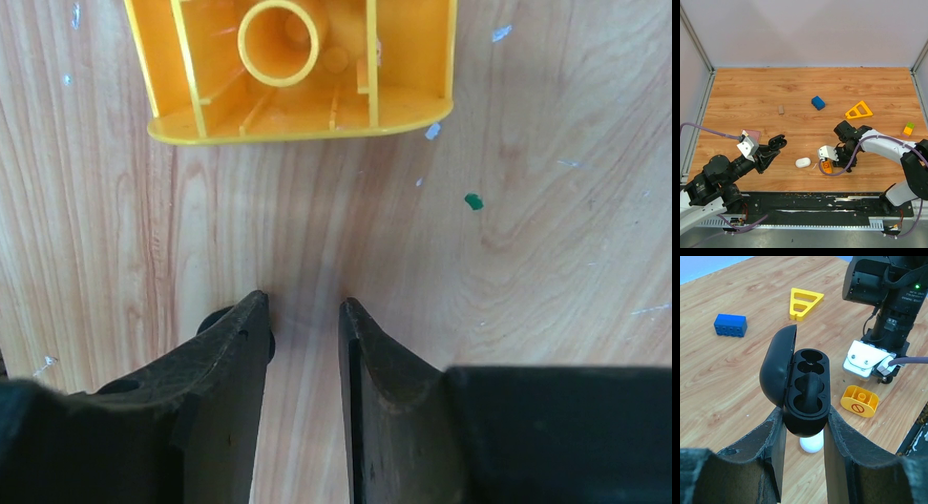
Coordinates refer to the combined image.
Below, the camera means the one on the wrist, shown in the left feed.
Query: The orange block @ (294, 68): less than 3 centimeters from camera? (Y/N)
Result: N.
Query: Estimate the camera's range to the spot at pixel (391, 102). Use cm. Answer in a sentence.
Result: The spot at pixel (391, 102) is at a depth of 8.7 centimeters.
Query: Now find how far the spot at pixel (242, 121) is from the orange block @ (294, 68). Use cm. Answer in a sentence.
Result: As the crow flies, the orange block @ (294, 68) to the spot at pixel (242, 121) is 1.5 centimeters.
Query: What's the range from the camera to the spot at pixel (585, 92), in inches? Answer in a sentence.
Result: The spot at pixel (585, 92) has a depth from the camera of 4.5 inches.
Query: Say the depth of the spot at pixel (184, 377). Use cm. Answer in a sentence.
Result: The range from the camera to the spot at pixel (184, 377) is 8.1 centimeters.
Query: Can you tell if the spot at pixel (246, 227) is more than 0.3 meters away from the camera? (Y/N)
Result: N.
